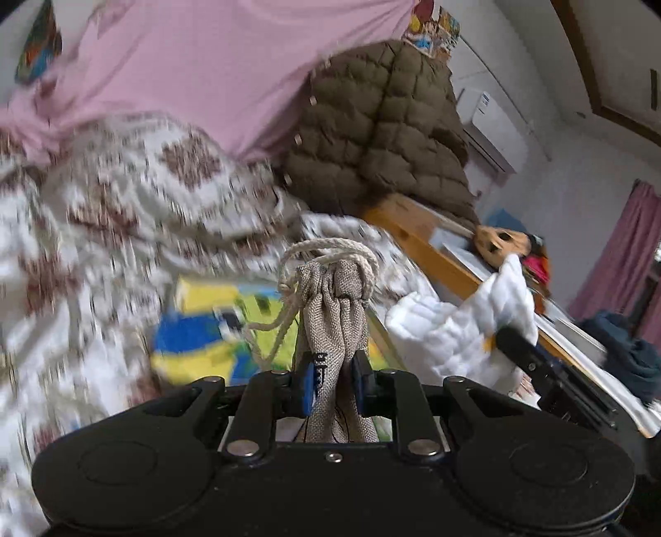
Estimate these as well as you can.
The wooden bed rail near (417, 244) vs the colourful picture tray near (207, 335), which is nearer the lens? Answer: colourful picture tray
The point at (435, 72) is further than the beige burlap drawstring pouch near (335, 314) by how much? (in cm) Number only. Answer: 63.1
between the patterned bedspread near (103, 231) and the point at (316, 332) which is further from camera Answer: patterned bedspread near (103, 231)
Quick one: depth of the point at (436, 210)? (in cm) Number only. Answer: 91.0
How far is the point at (188, 46) from where the picture was taken? (in cm) Number only. Answer: 70.8
